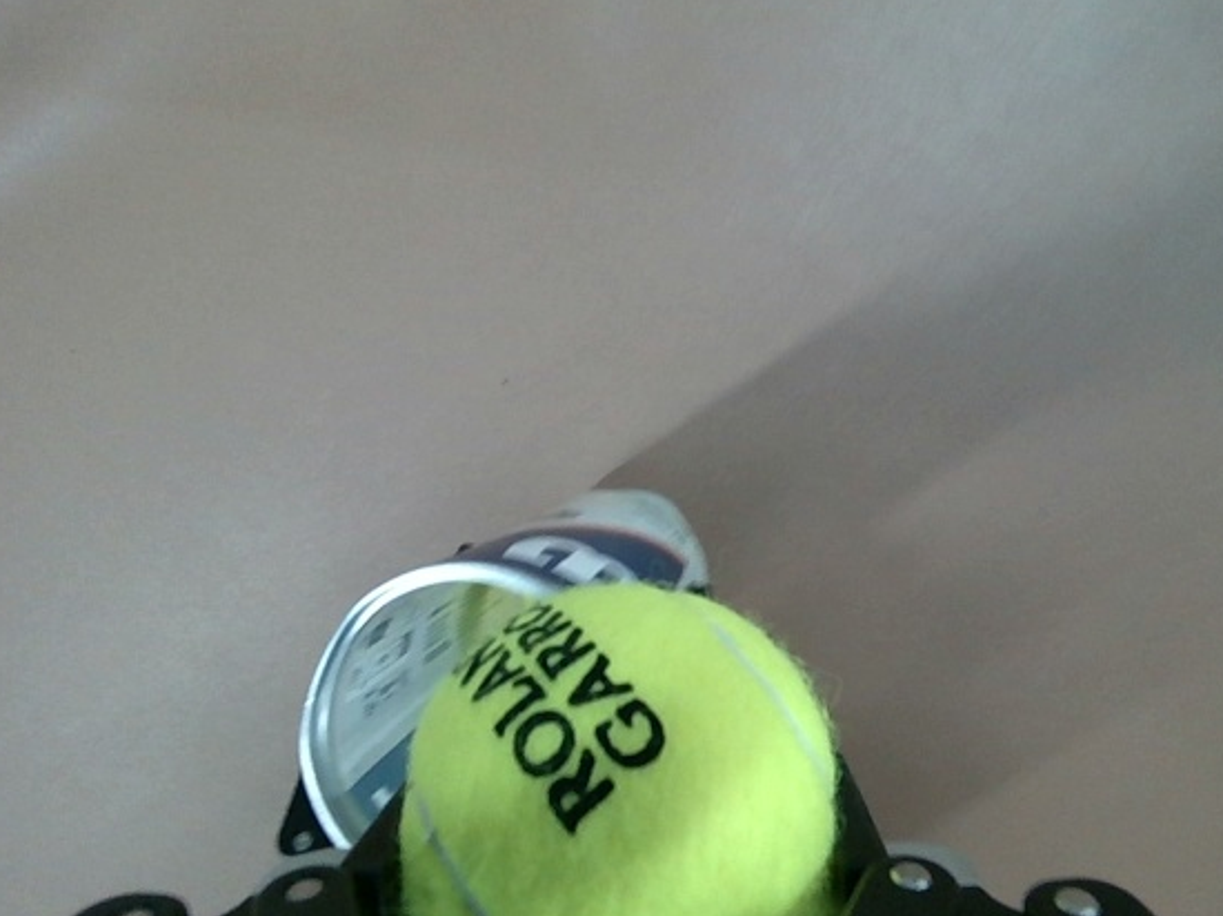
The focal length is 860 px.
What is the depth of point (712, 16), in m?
0.346
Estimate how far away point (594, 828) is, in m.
0.099
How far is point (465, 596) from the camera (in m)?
0.238
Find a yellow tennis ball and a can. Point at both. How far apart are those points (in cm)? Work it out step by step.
Yellow tennis ball: pixel (621, 810), depth ~ 10.0 cm
Can: pixel (403, 636), depth ~ 22.2 cm
Offset across the image ~ 6.6 cm
Depth offset = 22.2 - 10.0 = 12.2 cm
Straight-line distance = sqrt(offset across the image**2 + depth offset**2) = sqrt(6.6**2 + 12.2**2) = 13.9 cm
